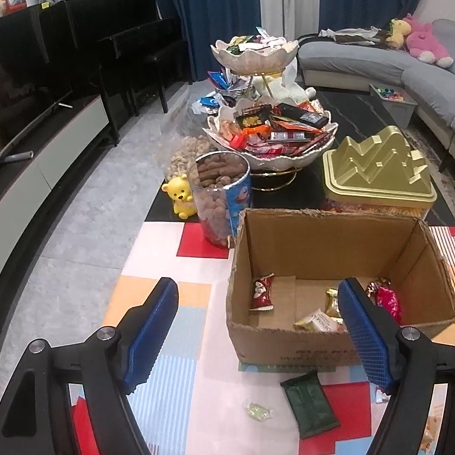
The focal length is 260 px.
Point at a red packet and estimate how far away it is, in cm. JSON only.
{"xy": [262, 293], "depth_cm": 36.7}
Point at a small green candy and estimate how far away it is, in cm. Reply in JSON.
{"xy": [259, 410], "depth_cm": 26.8}
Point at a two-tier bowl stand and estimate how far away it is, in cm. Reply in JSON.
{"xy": [270, 140], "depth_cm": 49.9}
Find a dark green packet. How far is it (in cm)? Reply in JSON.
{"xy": [310, 403], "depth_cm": 26.9}
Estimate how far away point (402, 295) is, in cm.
33.1
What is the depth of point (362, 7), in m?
1.817
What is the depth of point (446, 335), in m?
0.312
